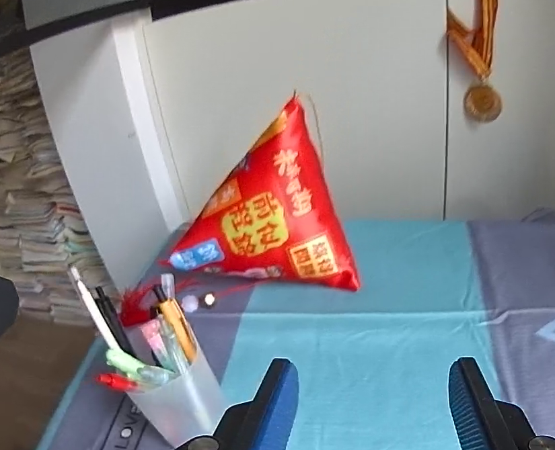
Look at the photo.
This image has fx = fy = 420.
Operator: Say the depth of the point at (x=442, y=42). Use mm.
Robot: That's 571 millimeters.
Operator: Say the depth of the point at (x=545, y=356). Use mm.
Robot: That's 306 millimeters.
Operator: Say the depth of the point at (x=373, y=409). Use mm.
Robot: That's 314 millimeters.
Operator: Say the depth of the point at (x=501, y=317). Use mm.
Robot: That's 358 millimeters.
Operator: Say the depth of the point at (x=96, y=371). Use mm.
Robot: That's 408 millimeters.
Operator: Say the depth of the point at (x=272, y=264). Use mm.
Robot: That's 433 millimeters.
